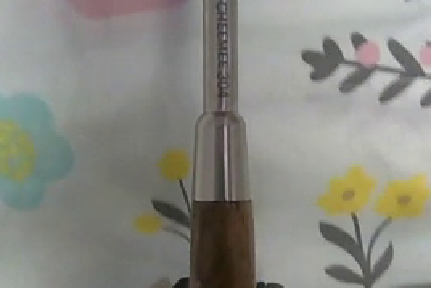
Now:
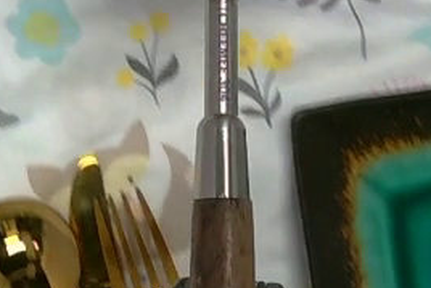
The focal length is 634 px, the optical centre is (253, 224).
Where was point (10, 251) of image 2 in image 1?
out of view
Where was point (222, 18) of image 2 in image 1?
moved
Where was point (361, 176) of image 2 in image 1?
out of view
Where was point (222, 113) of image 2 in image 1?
moved
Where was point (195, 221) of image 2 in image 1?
moved
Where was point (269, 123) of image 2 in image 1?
out of view
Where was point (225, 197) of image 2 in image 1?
moved
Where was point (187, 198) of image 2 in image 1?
out of view
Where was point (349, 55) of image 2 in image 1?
out of view
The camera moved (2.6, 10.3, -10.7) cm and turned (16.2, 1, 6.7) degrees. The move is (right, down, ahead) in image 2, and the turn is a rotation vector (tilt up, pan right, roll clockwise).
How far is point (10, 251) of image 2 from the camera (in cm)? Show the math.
In image 1: out of view, so can't triangulate
Depth: about 23.3 cm
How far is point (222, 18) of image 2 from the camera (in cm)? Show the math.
In image 1: it moved, so can't triangulate
Depth: about 11.6 cm
